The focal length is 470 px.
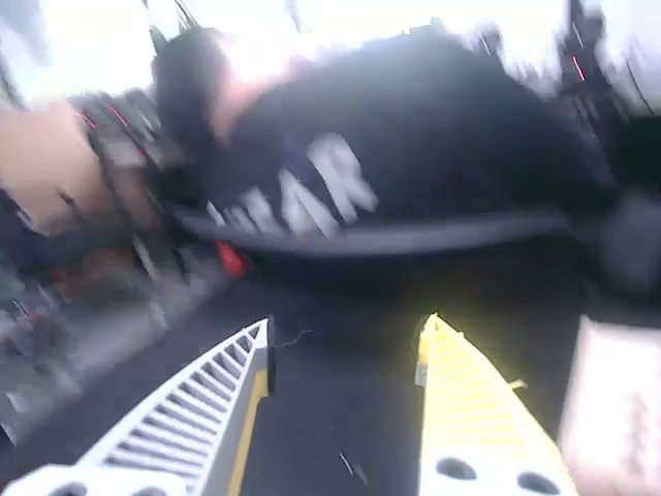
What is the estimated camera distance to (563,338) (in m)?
0.436

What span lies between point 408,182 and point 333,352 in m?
0.197

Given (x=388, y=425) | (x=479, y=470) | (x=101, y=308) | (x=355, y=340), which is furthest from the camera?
(x=101, y=308)

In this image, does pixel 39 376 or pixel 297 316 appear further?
pixel 39 376

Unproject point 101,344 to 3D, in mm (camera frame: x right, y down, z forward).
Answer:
(-755, 359, 1649)

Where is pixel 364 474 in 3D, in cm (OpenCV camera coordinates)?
(3.3, 17.0, 34.4)

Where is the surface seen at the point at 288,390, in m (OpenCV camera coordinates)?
(-0.027, 0.136, 0.432)

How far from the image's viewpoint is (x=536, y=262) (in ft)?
1.752

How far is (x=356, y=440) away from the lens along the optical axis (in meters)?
0.371

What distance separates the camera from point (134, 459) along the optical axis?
79mm

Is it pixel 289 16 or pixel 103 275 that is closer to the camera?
pixel 289 16

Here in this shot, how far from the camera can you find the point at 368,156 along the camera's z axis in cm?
52.0

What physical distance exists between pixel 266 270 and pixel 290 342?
175 mm

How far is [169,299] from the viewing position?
1.866 metres

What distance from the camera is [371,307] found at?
526 mm

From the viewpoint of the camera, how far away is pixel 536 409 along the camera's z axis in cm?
37.3

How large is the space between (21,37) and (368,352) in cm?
201.8

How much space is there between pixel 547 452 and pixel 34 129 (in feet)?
7.105

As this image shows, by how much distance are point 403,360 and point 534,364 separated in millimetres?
113

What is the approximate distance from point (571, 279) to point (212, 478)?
20.51 inches

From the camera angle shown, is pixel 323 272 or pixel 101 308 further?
pixel 101 308

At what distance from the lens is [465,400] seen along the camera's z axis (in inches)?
3.63

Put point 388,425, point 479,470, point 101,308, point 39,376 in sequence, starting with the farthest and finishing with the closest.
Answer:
point 101,308 → point 39,376 → point 388,425 → point 479,470
